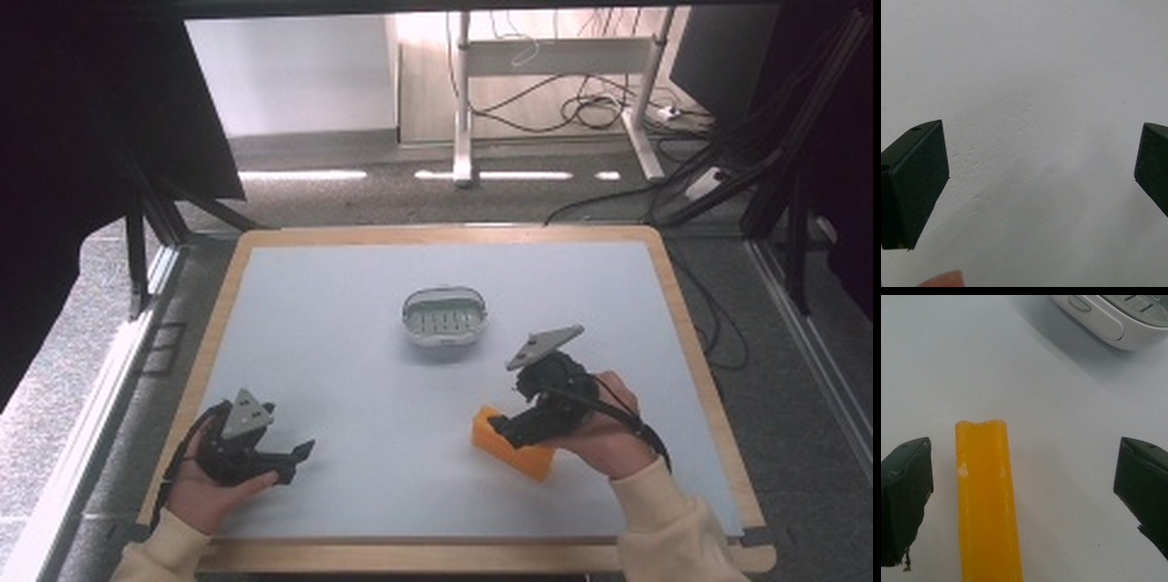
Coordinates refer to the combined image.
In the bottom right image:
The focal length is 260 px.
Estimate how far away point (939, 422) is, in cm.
21.4
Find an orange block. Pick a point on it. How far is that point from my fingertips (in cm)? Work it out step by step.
Where the fingertips would meet: pixel (1021, 458), depth ≈ 11.2 cm
Orange block: pixel (987, 497), depth ≈ 12.9 cm
Forward = object depth - fingertip depth = 12.9 - 11.2 = 1.7 cm
Right of the fingertips ≈ -1.5 cm
Down from the fingertips ≈ 2.1 cm
Straight-line distance = sqrt(forward^2 + right^2 + down^2) = sqrt(1.7^2 + (-1.5)^2 + 2.1^2) = 3.1 cm
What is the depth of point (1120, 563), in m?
0.179
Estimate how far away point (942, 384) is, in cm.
22.5
